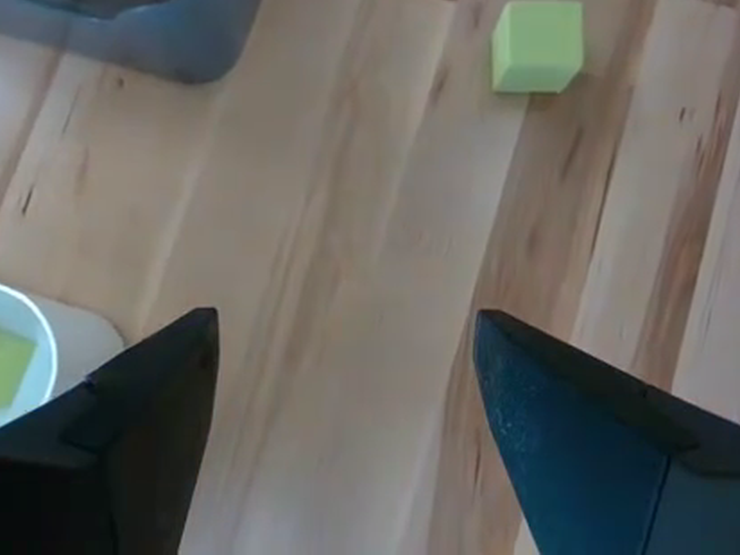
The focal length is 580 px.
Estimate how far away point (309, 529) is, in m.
0.244
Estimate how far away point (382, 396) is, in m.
0.250
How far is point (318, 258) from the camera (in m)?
0.263
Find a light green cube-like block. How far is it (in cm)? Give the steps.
Location: (540, 42)
Edges: (493, 47), (583, 47)
Size in pixels = 583 - 493 = 90 px
True size ≈ 3.6 cm
Depth = focal length * true size / size in pixels = 580 * 3.6 / 90 = 23.2 cm
